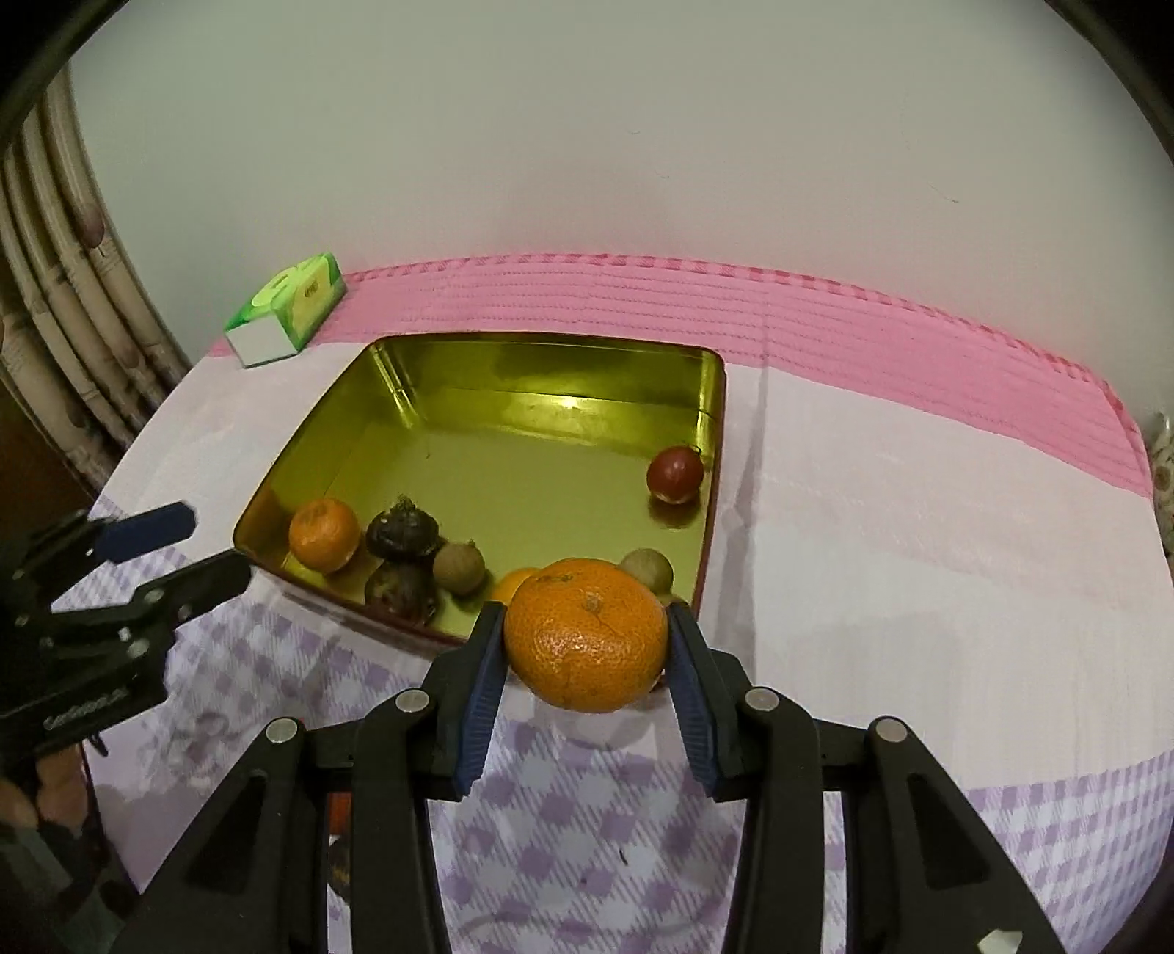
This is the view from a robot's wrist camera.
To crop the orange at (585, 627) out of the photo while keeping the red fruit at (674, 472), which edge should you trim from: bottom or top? Bottom.
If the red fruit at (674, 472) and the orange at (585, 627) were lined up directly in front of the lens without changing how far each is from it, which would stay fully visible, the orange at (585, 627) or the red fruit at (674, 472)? The orange.
